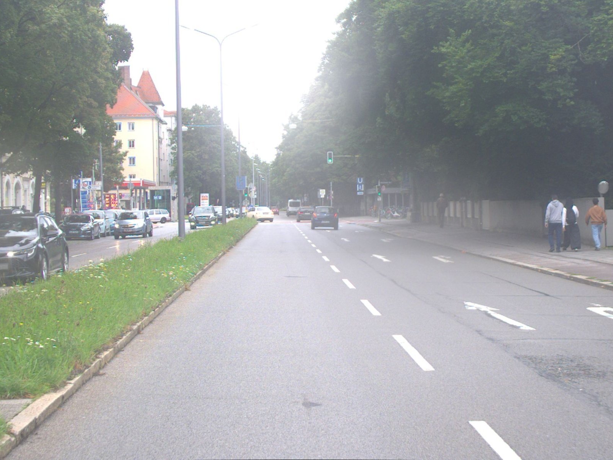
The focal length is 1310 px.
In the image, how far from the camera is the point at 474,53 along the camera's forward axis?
4218 cm

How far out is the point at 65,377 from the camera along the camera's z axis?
10.1m

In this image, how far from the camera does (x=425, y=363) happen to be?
41.9 ft

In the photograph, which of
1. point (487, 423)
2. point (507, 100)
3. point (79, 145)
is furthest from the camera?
point (79, 145)

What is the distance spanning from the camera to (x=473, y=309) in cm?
1951

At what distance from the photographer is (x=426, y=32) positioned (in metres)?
44.6

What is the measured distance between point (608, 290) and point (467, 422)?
16.0 m

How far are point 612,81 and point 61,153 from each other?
33.0 m

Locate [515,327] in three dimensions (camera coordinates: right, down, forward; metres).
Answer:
(2.61, 1.21, 16.42)

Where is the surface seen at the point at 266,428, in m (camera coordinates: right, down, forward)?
(-0.28, 1.35, 9.00)

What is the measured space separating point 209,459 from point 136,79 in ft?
234

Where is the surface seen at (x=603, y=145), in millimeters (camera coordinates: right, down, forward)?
(9976, -2804, 44194)

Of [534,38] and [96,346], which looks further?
[534,38]

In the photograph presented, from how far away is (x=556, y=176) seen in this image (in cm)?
5412

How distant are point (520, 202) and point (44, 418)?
50.7 m

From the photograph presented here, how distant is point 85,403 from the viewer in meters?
10.2

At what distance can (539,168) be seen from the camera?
56.7m

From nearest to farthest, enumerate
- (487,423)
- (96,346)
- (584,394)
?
(487,423)
(584,394)
(96,346)

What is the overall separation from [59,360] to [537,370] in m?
4.67

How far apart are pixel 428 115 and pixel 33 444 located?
167 ft

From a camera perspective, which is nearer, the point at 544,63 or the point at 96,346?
the point at 96,346

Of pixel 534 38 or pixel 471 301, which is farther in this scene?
pixel 534 38

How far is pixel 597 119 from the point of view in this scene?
138 ft
